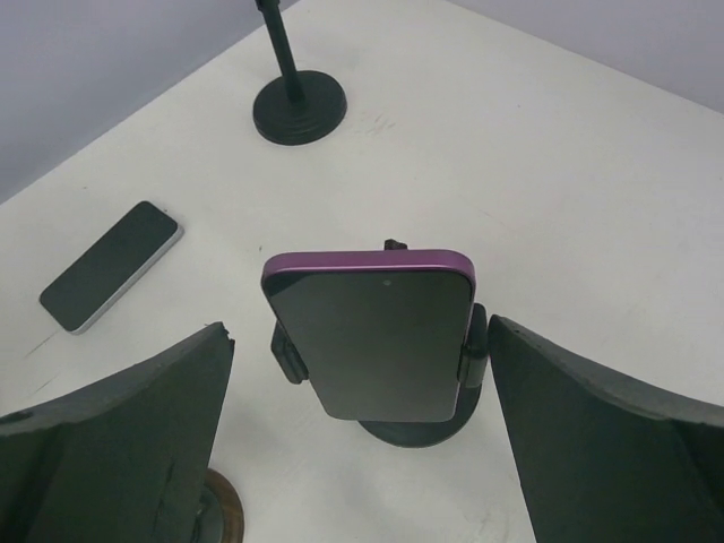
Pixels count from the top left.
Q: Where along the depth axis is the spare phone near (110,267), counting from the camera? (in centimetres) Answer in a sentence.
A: The camera depth at the spare phone near (110,267) is 43.9 centimetres.
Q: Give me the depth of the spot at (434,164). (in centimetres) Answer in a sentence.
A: Measured from the camera, the spot at (434,164) is 46.5 centimetres away.
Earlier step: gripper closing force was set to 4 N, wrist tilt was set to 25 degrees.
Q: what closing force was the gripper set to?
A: The closing force was set to 4 N.
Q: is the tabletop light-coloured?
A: Yes, the tabletop is whitish.
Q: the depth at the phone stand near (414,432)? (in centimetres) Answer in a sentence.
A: The z-distance from the camera to the phone stand near (414,432) is 33.1 centimetres.
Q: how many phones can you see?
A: There are two phones.
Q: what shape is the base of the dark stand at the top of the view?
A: It's round, like a flat disc.
